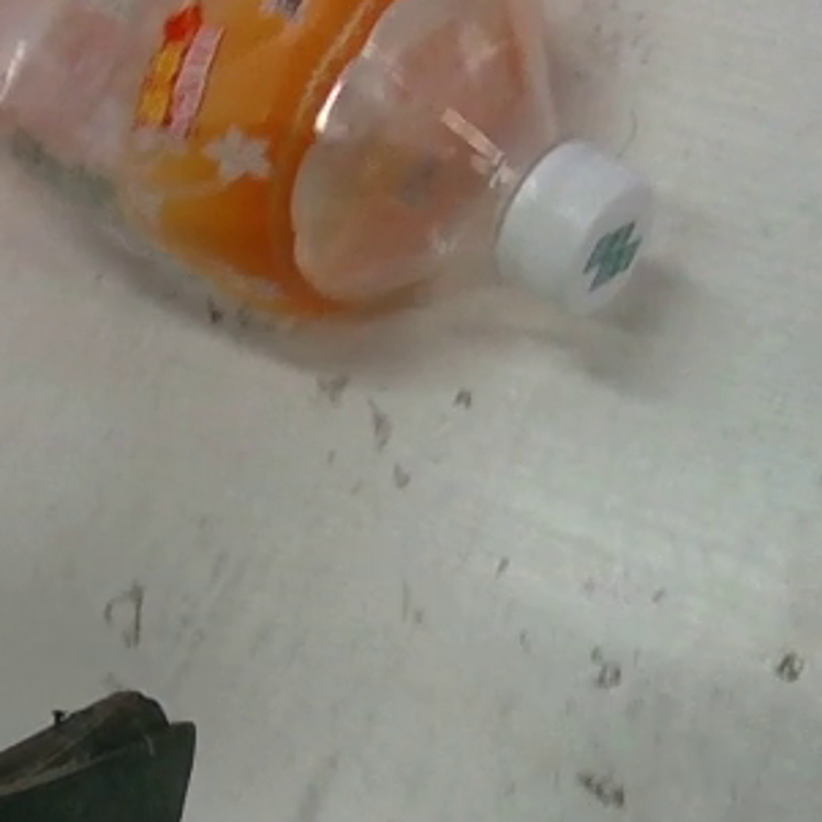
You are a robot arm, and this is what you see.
Q1. If the white cap at (x=581, y=210) were shoved to the left across the picture, would it head toward the middle or the edge?
A1. the middle

Q2. Should a rope on the white cap at (x=581, y=210) be pulled rightwards to centre it in the frame?
A2. no

